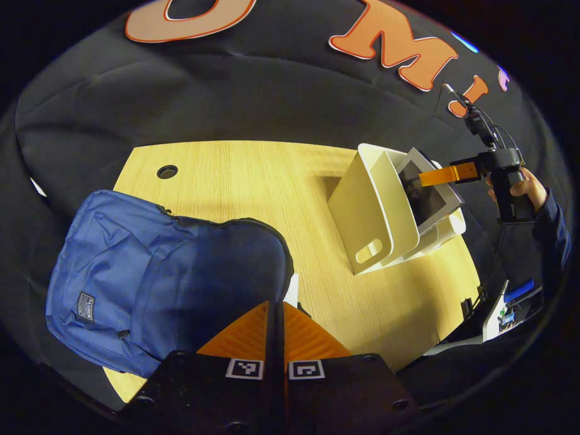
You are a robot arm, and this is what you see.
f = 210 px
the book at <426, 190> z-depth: 34.3 cm
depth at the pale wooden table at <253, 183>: 48.7 cm
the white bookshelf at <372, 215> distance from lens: 34.8 cm
